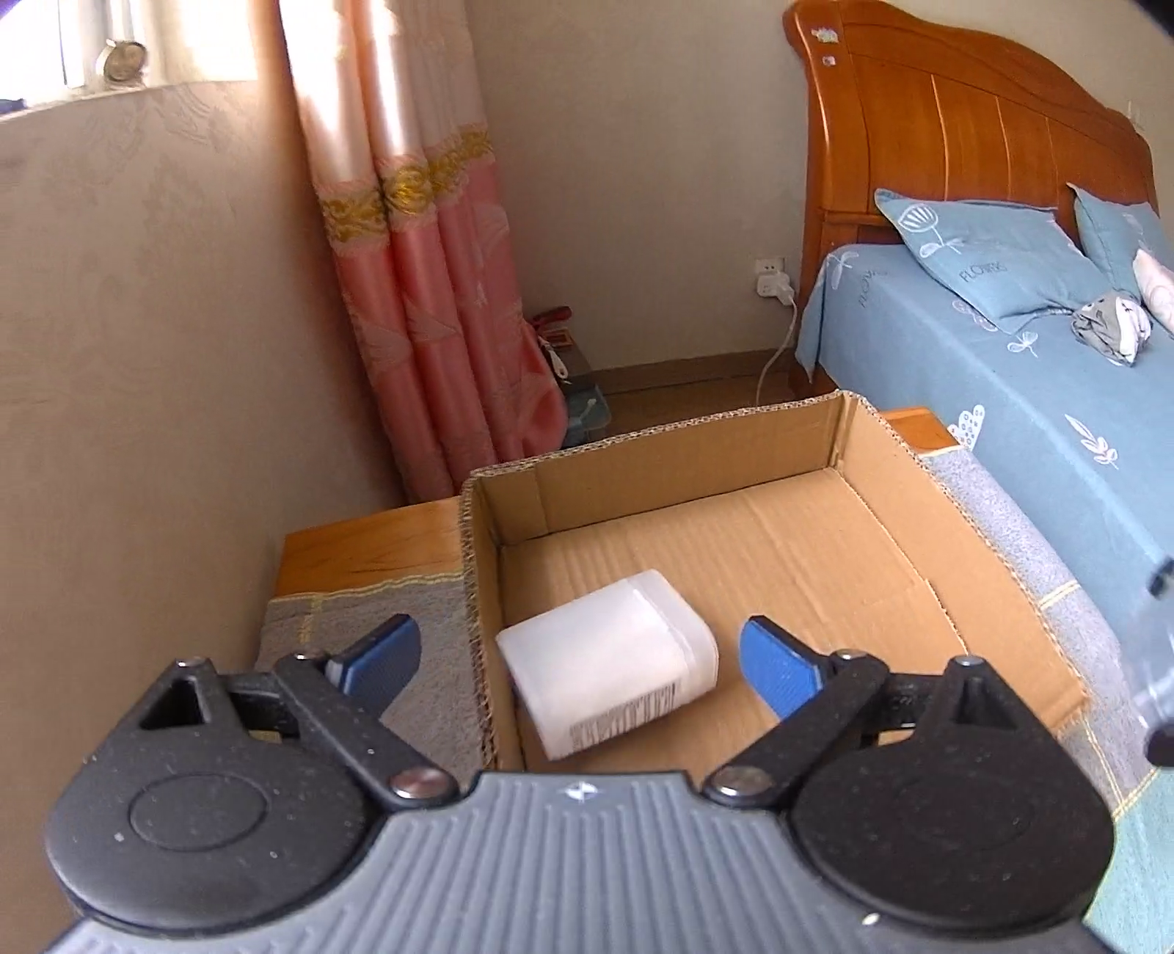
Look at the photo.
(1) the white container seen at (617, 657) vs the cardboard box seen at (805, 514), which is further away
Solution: Farther: the cardboard box
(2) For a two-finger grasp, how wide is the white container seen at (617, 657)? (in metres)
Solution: Around 0.085 m across.
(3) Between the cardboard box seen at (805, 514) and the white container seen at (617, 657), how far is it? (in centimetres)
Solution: I get 17.7 cm.
